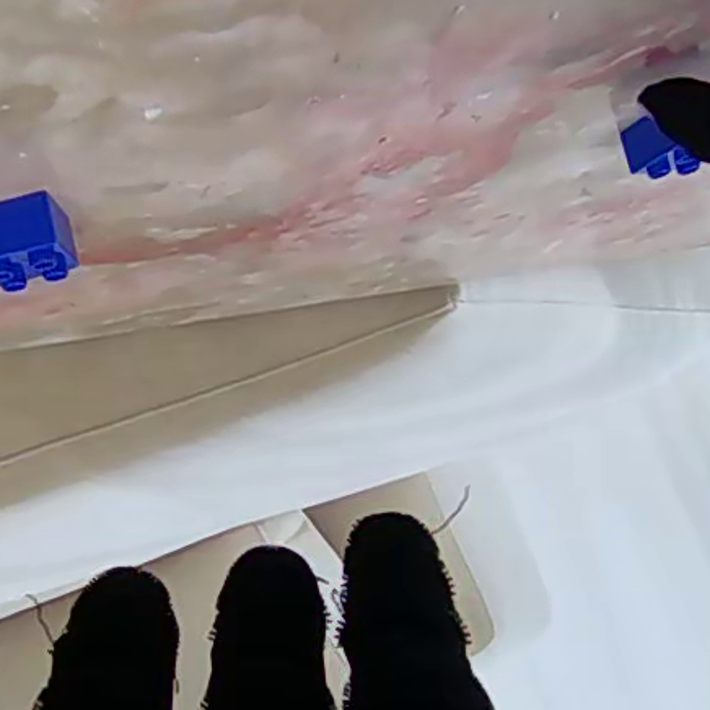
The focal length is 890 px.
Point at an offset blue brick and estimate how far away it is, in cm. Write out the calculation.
Pixel: (17, 230)
Edge pixels: (9, 200), (29, 278)
Span in pixels = √((29 - 9)² + (278 - 200)²) = 81 px
Actual span ≈ 2.7 cm
Depth = focal length · actual span / span in pixels = 890 · 2.7 / 81 = 29.7 cm
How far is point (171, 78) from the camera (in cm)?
24.9
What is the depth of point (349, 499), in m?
0.54
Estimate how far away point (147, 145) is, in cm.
28.8
